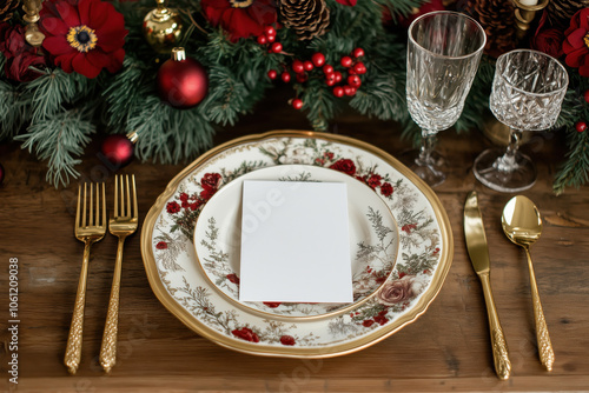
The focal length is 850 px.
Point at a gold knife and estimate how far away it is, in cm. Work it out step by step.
Position in the image: (483, 273)
Endpoints: (469, 193), (504, 379)
Apparent span = √((504 - 469)² + (379 - 193)²) = 189 px
Real span ≈ 17.2 cm
Distance = focal length · real span / apparent span = 850 · 17.2 / 189 = 77.4 cm
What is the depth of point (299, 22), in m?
0.81
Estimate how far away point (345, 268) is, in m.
0.75
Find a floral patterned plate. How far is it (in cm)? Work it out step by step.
Position in the image: (269, 328)
Endpoints: (141, 248), (452, 246)
Apparent span = √((452 - 141)² + (248 - 246)²) = 311 px
Real span ≈ 27.1 cm
Distance = focal length · real span / apparent span = 850 · 27.1 / 311 = 74.1 cm
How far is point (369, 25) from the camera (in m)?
0.85
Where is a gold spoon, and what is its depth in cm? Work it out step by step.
Position in the image: (524, 237)
Endpoints: (517, 195), (549, 370)
Apparent span = √((549 - 517)² + (370 - 195)²) = 178 px
Real span ≈ 16.4 cm
Distance = focal length · real span / apparent span = 850 · 16.4 / 178 = 78.3 cm
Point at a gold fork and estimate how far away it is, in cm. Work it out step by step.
Position in the image: (121, 231)
Endpoints: (107, 372), (126, 177)
Apparent span = √((126 - 107)² + (372 - 177)²) = 196 px
Real span ≈ 17.9 cm
Distance = focal length · real span / apparent span = 850 · 17.9 / 196 = 77.6 cm
